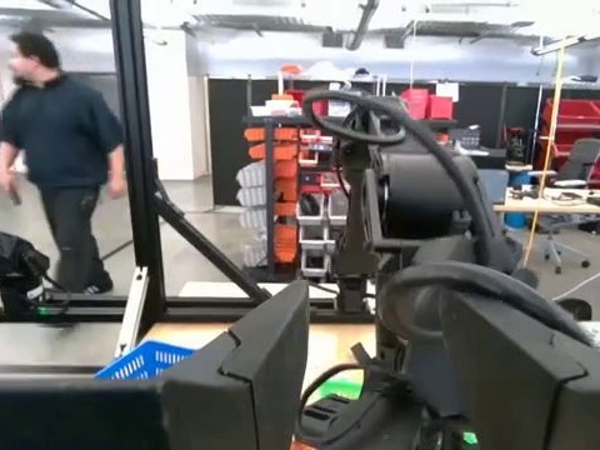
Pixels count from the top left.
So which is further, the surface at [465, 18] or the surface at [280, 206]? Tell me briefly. The surface at [465, 18].
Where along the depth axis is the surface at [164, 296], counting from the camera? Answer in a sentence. It's 2.5 feet away.
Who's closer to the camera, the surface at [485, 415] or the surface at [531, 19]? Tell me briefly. The surface at [485, 415], by the look of it.
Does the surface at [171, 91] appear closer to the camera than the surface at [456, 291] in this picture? no
